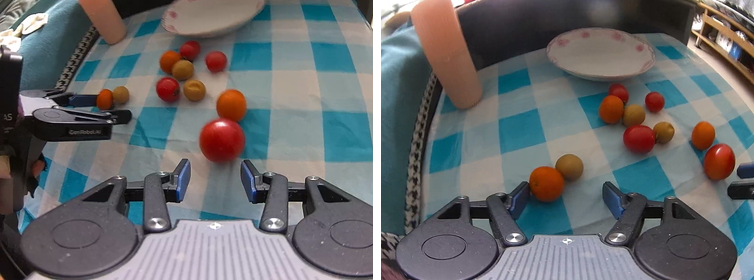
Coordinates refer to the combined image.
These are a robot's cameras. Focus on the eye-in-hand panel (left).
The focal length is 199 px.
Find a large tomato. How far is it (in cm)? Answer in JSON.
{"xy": [222, 140], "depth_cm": 16.8}
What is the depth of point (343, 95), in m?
0.191
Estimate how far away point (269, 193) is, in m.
0.078
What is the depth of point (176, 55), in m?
0.263
